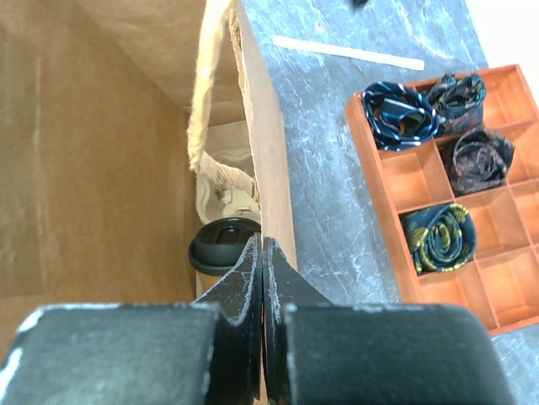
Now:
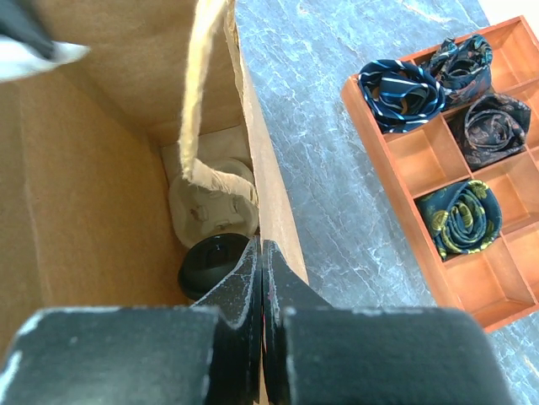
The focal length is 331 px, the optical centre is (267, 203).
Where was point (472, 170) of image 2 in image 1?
[456, 196]
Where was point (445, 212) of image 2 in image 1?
[426, 229]
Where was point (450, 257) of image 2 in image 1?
[425, 273]
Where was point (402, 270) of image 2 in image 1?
[379, 280]
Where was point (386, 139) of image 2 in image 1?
[380, 156]
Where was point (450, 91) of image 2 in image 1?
[444, 120]
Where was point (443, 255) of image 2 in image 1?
[419, 270]
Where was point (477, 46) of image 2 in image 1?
[474, 84]
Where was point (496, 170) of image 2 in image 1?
[478, 200]
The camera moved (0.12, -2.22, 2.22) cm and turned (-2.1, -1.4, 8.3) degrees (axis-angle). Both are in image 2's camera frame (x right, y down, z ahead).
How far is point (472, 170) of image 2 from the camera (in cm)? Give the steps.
Match in image 1: (456, 196)
Lens distortion: small
With the camera's turn undone = (456, 196) rotated by (2.1, 1.4, -8.3) degrees = (463, 155)
Parallax in y = 155 − 170 = -15 px
Pixels from centre = 155 − 203 = -48 px
Depth = (focal length × move down − pixels from centre × move ahead) ÷ parallax = (331 × (-2.22) − (-48) × 2.22) ÷ (-15) = (-734.82 − (-106.56)) ÷ (-15) = -628.26 ÷ (-15) = 41.9 cm
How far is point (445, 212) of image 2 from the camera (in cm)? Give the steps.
Match in image 1: (426, 229)
Lens distortion: small
With the camera's turn undone = (426, 229) rotated by (2.1, 1.4, -8.3) degrees = (437, 193)
Parallax in y = 193 − 212 = -19 px
Pixels from centre = 193 − 203 = -10 px
Depth = (focal length × move down − pixels from centre × move ahead) ÷ parallax = (331 × (-2.22) − (-10) × 2.22) ÷ (-19) = (-734.82 − (-22.2)) ÷ (-19) = -712.62 ÷ (-19) = 37.5 cm
